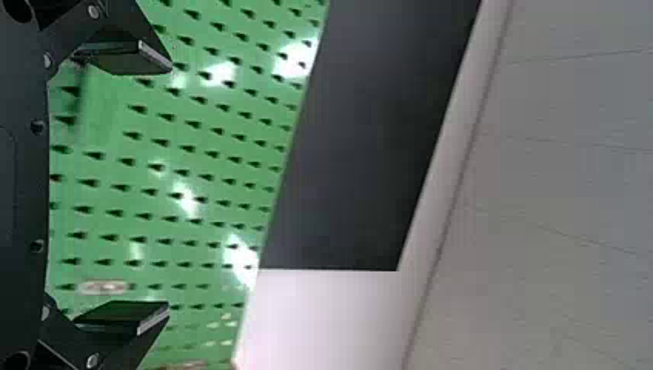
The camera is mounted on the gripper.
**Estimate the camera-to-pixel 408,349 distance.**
~143.6 cm

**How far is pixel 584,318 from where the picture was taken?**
~98.5 cm

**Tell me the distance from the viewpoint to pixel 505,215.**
~121.4 cm

